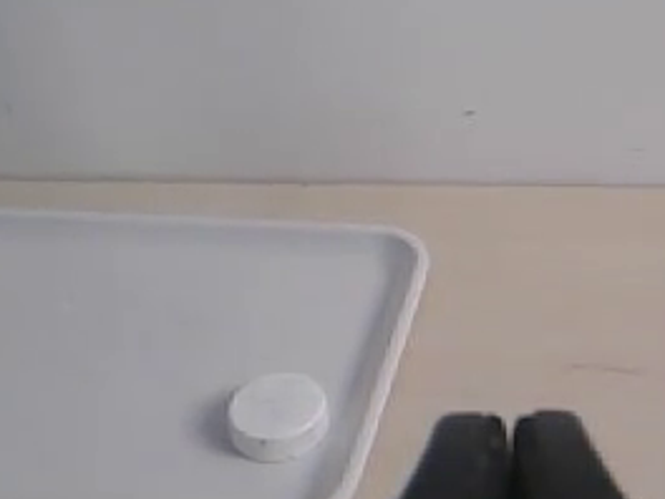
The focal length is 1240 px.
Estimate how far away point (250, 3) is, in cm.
62.1
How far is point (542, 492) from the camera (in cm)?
9.8
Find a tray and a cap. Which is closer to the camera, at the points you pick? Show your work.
Tray: at (23, 338), depth ≈ 57.3 cm
Cap: at (280, 417), depth ≈ 50.3 cm
Comparison: 50.3 < 57.3
Closer: cap
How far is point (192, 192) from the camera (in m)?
0.673
